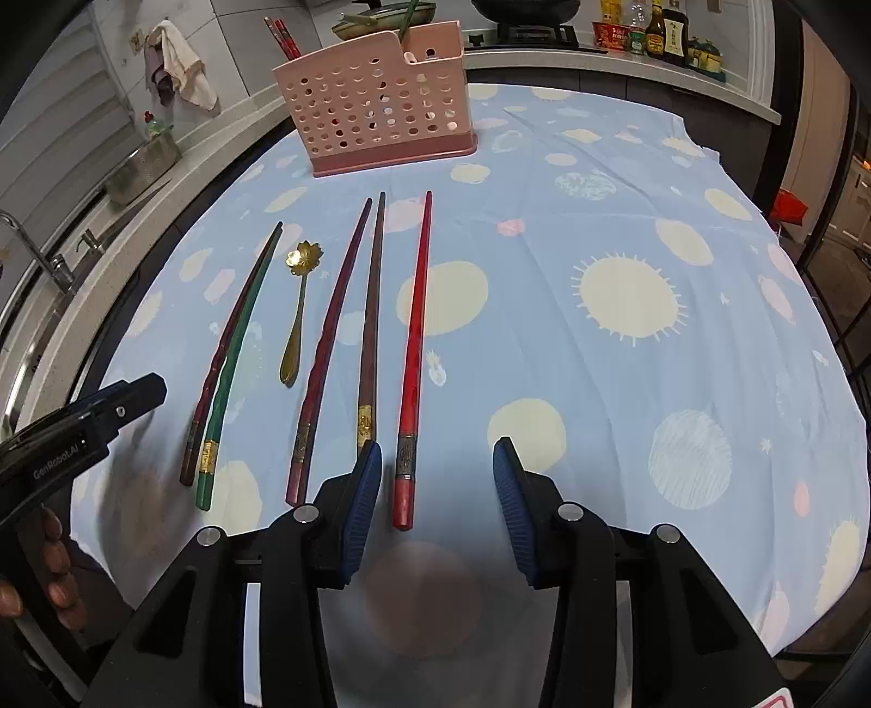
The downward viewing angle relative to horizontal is 55°.
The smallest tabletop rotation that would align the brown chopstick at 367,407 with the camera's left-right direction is 89°.
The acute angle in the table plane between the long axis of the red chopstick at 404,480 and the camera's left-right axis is 86°.
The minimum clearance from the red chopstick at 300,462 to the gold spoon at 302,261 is 0.010 m.
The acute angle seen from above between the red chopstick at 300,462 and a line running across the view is 81°.
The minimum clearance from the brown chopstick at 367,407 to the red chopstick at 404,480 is 0.011 m.
